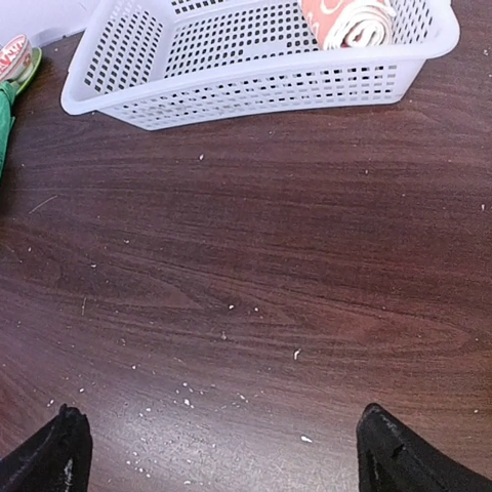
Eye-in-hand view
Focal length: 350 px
[request] Suppose you stand behind the camera facing the same way. Which shoulder, left or right, is the peach-orange bunny-print towel located at 339,23 closer to?
(A) right (B) left
[reply] A
[request] Suppose a half-photo thumbnail must exclude the peach-orange bunny-print towel located at 339,23. Which half, right or left, should it show?
(A) right (B) left
[reply] B
